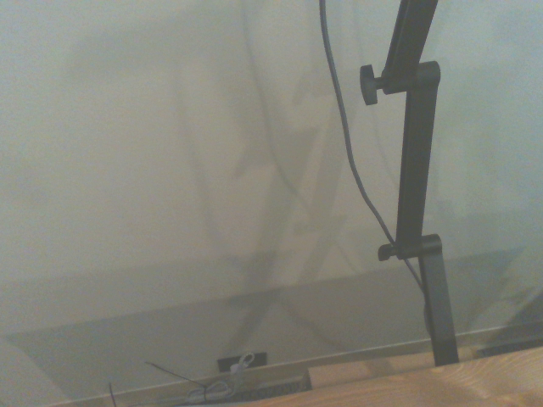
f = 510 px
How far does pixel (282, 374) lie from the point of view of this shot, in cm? Around 124.5 centimetres
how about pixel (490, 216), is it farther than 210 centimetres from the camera No
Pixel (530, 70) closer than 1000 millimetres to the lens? Yes
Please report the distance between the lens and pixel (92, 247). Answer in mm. Around 885 millimetres
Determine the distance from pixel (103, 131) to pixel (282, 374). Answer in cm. Around 77.0 centimetres
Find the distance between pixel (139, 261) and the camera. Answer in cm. Around 92.3 centimetres
